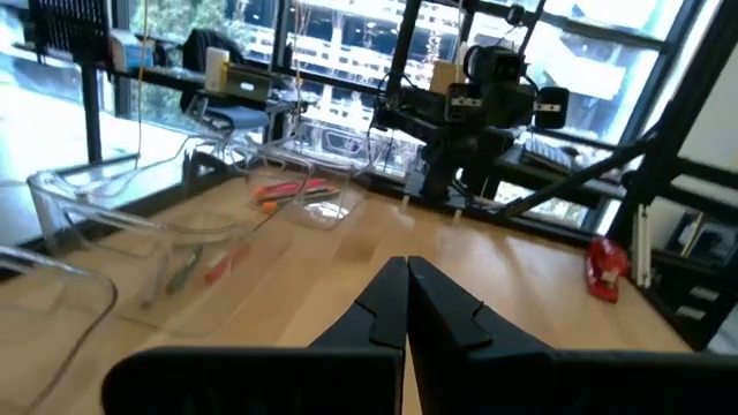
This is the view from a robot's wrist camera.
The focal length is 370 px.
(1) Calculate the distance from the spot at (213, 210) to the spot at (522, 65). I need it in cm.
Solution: Approximately 52.1 cm.
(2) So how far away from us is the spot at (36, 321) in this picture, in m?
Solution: The spot at (36, 321) sits about 0.296 m away.
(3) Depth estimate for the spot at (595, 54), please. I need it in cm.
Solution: Roughly 289.8 cm from the viewpoint.
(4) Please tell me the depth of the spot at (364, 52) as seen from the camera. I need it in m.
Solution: Its depth is about 2.907 m.
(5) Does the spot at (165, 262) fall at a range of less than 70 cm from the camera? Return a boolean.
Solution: true
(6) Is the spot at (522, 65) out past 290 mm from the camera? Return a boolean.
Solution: true
